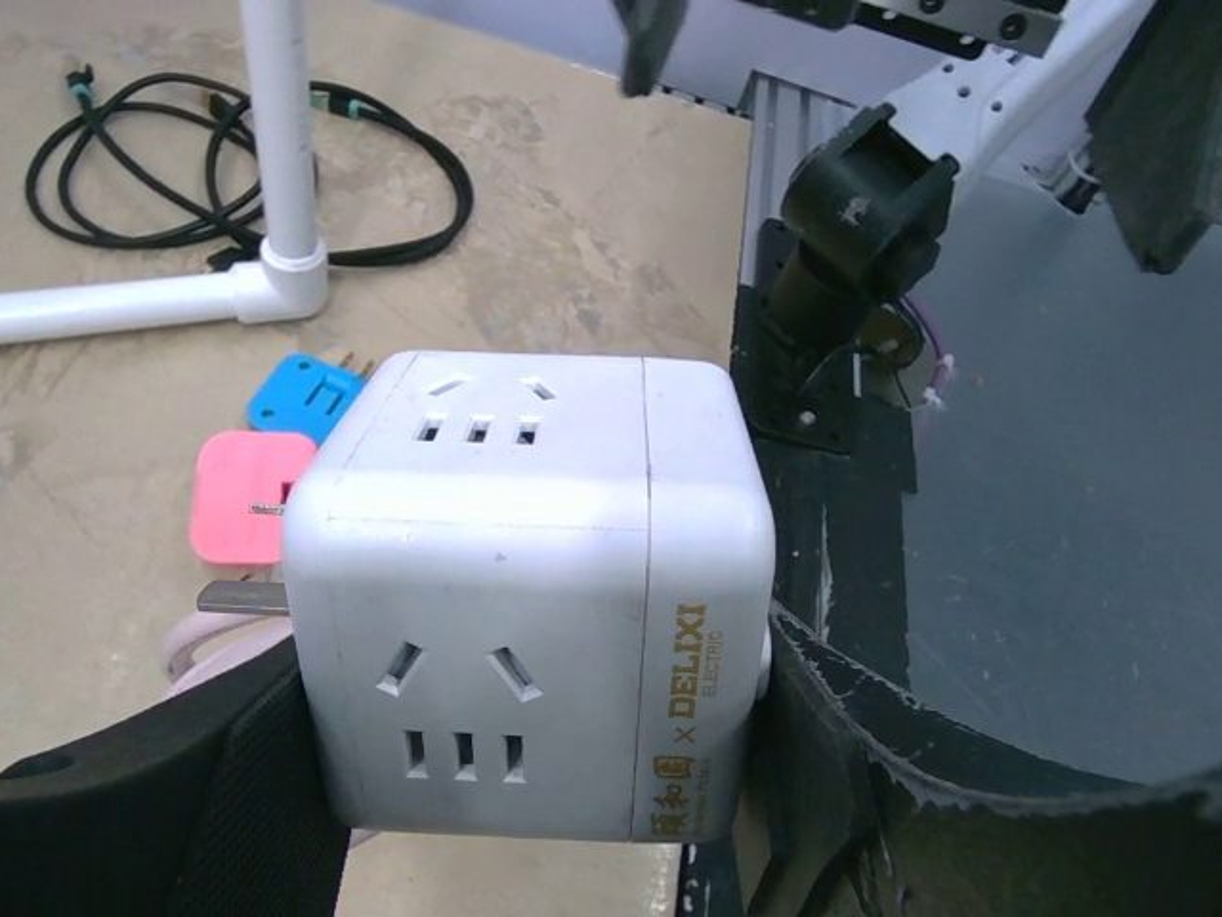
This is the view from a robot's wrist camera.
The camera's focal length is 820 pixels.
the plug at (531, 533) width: 2 in
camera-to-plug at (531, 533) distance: 4 in
